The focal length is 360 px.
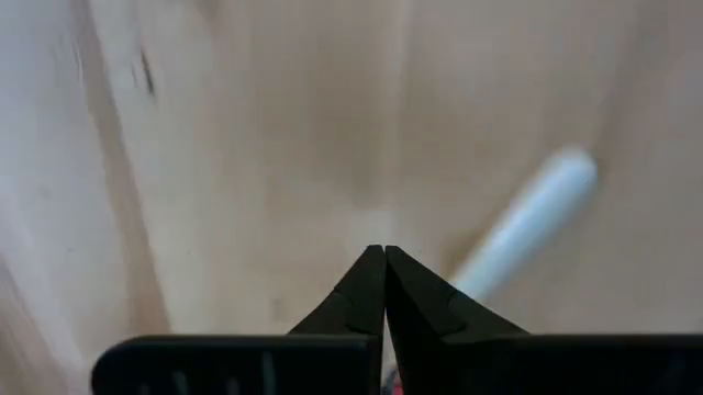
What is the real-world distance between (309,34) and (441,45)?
0.037m

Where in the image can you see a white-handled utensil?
[526,221]

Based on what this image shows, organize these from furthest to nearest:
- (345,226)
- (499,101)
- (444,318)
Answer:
(345,226) → (499,101) → (444,318)

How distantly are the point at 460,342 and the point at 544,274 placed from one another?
0.102 m

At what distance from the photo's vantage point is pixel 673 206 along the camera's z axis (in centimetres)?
12.3

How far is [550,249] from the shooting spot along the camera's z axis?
131 millimetres

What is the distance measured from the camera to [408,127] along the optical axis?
112 millimetres

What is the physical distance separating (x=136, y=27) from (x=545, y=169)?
5.18 inches

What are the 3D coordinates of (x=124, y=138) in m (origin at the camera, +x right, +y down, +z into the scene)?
(-0.074, -0.020, 0.114)

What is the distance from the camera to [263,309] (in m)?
0.146

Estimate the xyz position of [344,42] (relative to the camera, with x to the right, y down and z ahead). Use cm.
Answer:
(-0.3, -4.5, 10.1)

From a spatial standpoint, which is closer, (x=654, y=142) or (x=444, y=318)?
(x=444, y=318)

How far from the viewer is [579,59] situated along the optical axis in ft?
0.334

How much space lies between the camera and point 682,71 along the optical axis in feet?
0.338

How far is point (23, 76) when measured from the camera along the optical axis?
0.105 meters

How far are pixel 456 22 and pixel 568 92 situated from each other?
0.041m

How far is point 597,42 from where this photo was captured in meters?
0.100

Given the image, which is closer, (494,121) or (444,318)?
(444,318)
